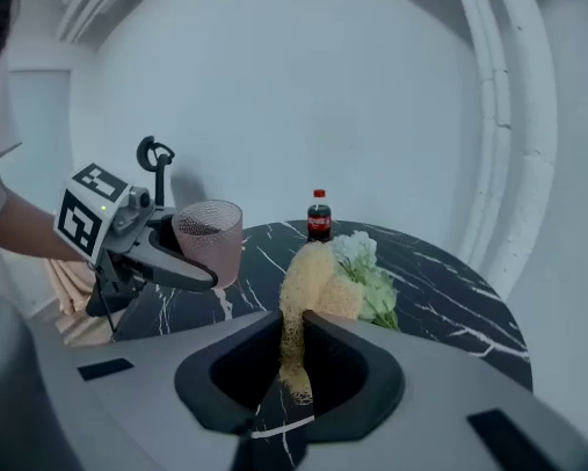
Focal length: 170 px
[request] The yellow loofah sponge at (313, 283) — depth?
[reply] 11.5 cm
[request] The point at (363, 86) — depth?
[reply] 57.2 cm
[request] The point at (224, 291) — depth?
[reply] 33.3 cm
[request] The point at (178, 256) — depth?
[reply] 16.1 cm
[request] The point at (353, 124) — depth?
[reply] 65.5 cm
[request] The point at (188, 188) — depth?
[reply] 102.6 cm
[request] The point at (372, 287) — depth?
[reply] 22.5 cm
